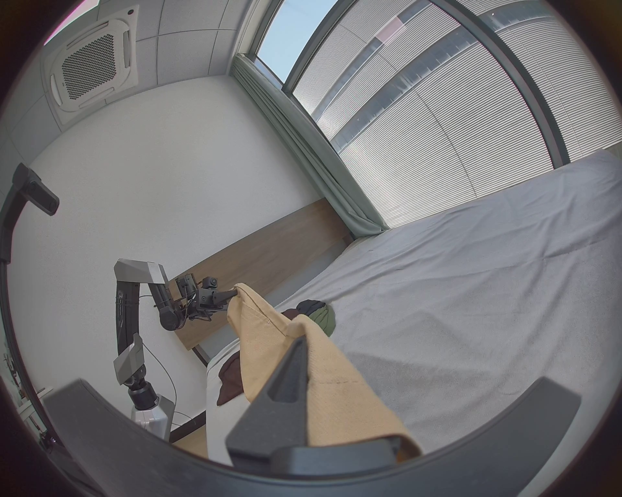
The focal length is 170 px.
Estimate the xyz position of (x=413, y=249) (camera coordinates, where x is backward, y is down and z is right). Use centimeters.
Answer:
(-66.7, 0.6, 45.4)

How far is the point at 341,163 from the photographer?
46.84 inches

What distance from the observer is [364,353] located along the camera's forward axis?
34.1 cm

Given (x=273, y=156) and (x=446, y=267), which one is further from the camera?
(x=273, y=156)

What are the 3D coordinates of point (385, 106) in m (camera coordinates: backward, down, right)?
(-0.856, -0.954, 0.504)

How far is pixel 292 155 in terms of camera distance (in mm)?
1491

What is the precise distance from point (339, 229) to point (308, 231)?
308 millimetres

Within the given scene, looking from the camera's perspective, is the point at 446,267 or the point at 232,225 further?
the point at 232,225

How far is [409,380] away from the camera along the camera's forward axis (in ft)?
0.713

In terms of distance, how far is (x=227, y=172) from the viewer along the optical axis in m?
1.145

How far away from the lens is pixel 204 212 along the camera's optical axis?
1.013 meters

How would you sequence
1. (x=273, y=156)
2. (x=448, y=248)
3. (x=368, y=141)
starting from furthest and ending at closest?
(x=273, y=156) → (x=368, y=141) → (x=448, y=248)

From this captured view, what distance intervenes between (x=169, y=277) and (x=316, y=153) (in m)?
1.372

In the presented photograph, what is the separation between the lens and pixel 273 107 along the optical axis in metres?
1.254

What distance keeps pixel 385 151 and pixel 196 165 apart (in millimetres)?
1393

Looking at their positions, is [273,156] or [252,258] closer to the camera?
[252,258]

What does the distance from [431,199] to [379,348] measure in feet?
3.485

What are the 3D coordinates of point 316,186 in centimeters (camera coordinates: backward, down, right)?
(-145.6, -55.8, 5.4)

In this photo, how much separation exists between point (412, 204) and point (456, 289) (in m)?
0.924

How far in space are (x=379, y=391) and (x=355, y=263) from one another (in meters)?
0.734

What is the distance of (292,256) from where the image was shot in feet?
3.900

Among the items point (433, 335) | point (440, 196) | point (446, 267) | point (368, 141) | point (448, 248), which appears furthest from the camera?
point (368, 141)

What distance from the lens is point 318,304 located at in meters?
0.645
